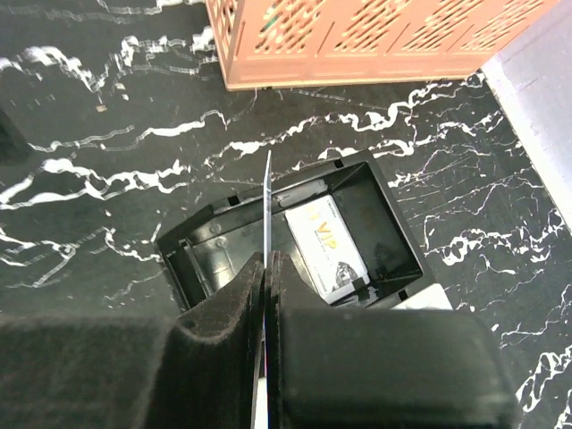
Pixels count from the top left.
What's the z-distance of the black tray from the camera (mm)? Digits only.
293
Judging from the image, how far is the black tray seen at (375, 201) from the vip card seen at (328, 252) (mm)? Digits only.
70
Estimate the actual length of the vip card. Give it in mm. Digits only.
93
